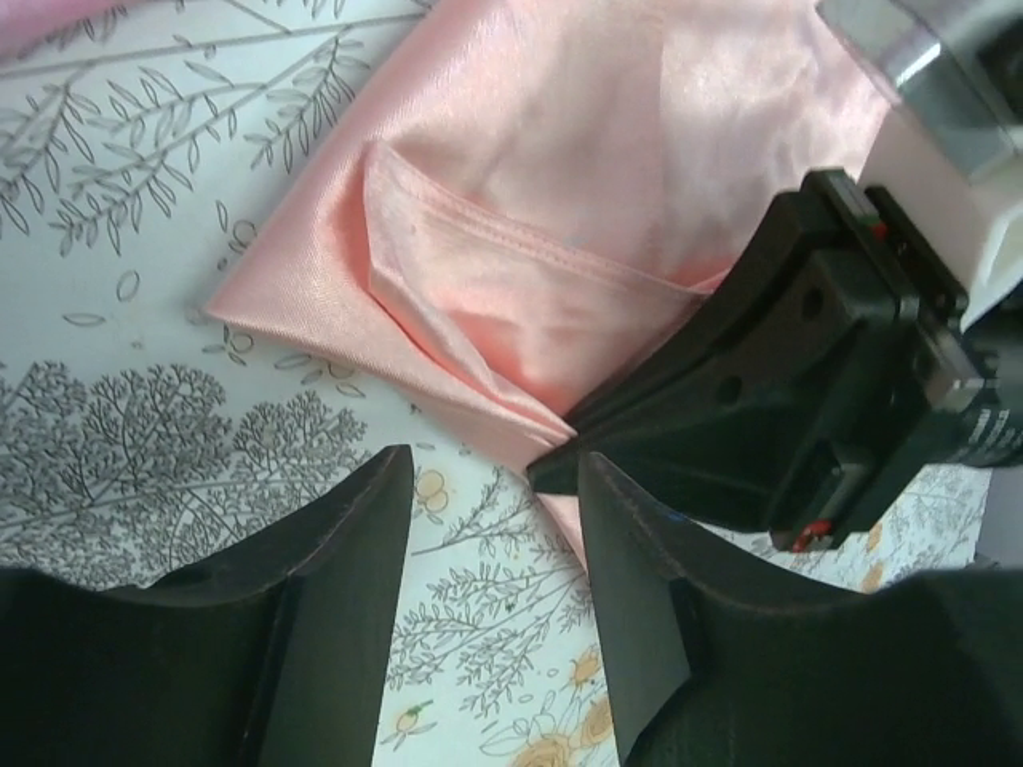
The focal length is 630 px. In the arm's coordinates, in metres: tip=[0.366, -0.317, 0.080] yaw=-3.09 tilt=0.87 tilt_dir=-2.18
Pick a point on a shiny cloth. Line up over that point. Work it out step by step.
Shiny cloth: at (534, 192)
Spot straight below the gripper: (386, 412)
Gap right in the picture: about 0.051 m
Gap up in the picture: about 0.067 m
Picture right, in the arm's axes = (cos(yaw), sin(yaw)) = (cos(-3.09), sin(-3.09)) = (-0.999, -0.052)
Picture up, in the arm's axes = (-sin(yaw), cos(yaw)) = (0.052, -0.999)
Move = gap right * picture right + gap up * picture up = 0.051 * (-0.999, -0.052) + 0.067 * (0.052, -0.999) = (-0.047, -0.070) m
Target = tip + move = (0.366, -0.317) + (-0.047, -0.070) = (0.319, -0.387) m
Length of the move = sqrt((-0.047)^2 + (-0.070)^2) = 0.084 m
Lined up before the move (within 0.02 m)? 0.084 >= 0.02, so no
